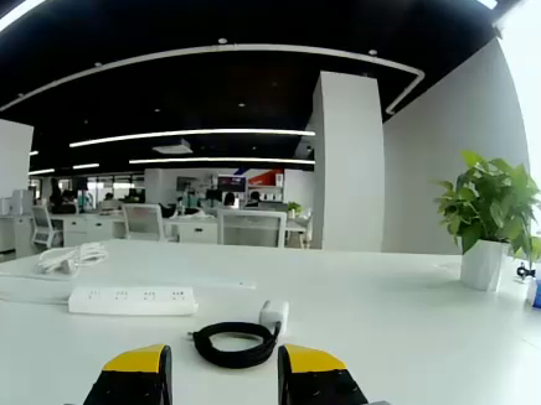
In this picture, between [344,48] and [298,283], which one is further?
[344,48]

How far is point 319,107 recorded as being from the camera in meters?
3.012

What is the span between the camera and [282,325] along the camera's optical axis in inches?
12.91

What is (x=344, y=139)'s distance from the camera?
285.3cm

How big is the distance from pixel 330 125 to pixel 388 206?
5.134 feet

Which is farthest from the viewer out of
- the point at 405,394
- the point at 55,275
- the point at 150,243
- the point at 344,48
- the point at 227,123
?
the point at 227,123

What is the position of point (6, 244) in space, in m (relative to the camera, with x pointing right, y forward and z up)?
(-4.169, 2.549, -0.525)

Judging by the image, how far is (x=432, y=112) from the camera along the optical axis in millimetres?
2540

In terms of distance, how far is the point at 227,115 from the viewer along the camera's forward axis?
14.384ft

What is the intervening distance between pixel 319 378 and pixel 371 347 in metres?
0.285

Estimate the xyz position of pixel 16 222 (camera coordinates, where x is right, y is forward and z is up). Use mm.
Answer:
(-3710, 2514, -155)

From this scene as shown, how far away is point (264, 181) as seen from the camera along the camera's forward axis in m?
5.147

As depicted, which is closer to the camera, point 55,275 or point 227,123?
point 55,275

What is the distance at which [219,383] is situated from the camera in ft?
0.681

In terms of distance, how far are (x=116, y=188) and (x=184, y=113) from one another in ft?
6.645

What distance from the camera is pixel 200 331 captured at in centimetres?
28.8

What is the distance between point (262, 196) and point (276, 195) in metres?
0.269

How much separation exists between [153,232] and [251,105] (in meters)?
2.627

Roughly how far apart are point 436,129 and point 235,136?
3490mm

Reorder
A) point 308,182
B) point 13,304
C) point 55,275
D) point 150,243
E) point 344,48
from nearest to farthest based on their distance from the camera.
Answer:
point 13,304 → point 55,275 → point 150,243 → point 344,48 → point 308,182

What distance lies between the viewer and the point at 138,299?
34.2cm

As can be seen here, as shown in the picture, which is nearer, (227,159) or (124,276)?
(124,276)

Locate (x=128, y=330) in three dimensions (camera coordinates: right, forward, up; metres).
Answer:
(-0.188, 0.284, -0.171)
